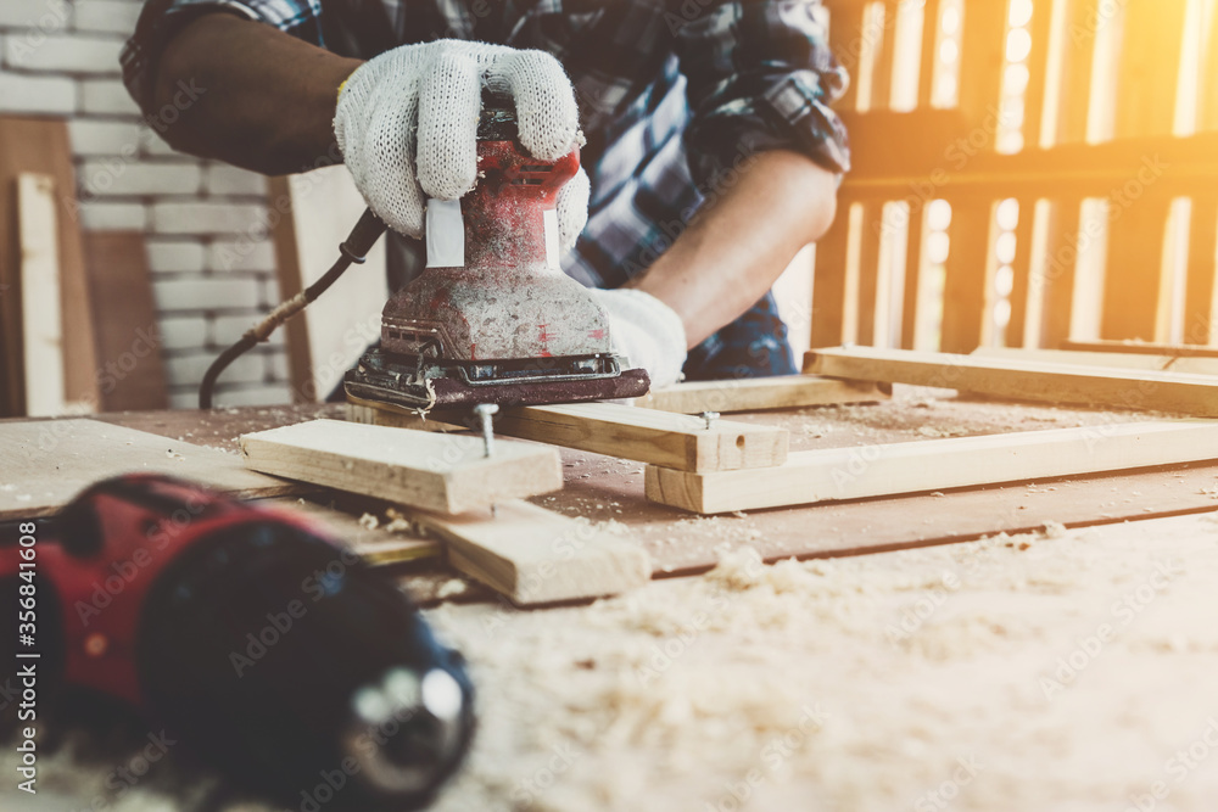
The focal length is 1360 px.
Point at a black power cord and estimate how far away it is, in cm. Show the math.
Position in the image: (296, 302)
Opposite edges: (199, 392), (381, 222)
Size in pixels = √((381 − 199)² + (392 − 222)²) = 249 px
Actual size ≈ 15.7 cm
Depth = focal length × actual size ÷ size in pixels = 1360 × 15.7 ÷ 249 = 85.8 cm
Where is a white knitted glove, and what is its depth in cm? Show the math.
Position in the image: (441, 126)
Opposite edges: (334, 130), (577, 118)
Size in pixels = √((577 − 334)² + (130 − 118)²) = 243 px
Actual size ≈ 12.7 cm
Depth = focal length × actual size ÷ size in pixels = 1360 × 12.7 ÷ 243 = 71.1 cm
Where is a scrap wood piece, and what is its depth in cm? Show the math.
Position in the image: (623, 432)
Opposite edges: (352, 403), (787, 447)
Size in pixels = √((787 − 352)² + (447 − 403)²) = 437 px
Actual size ≈ 20.4 cm
Depth = focal length × actual size ÷ size in pixels = 1360 × 20.4 ÷ 437 = 63.5 cm
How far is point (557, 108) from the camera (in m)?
0.682
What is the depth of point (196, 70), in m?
0.929
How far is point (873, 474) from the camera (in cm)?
64.1
